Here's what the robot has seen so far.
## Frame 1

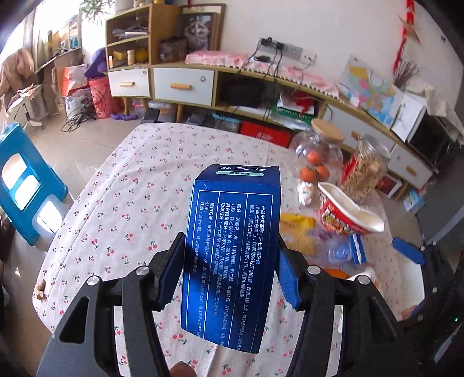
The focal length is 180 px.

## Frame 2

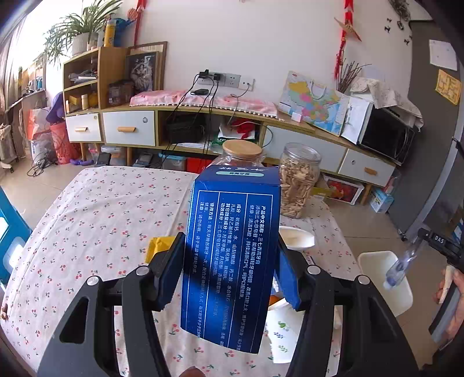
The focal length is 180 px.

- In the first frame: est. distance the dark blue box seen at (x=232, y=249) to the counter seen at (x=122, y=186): 31.5 centimetres.
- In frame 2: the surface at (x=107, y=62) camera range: 65.0 centimetres.
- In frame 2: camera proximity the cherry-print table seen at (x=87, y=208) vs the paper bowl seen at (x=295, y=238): The paper bowl.
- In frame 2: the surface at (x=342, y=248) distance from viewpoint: 33.9 centimetres.
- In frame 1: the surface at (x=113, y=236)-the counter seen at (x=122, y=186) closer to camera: The surface at (x=113, y=236).
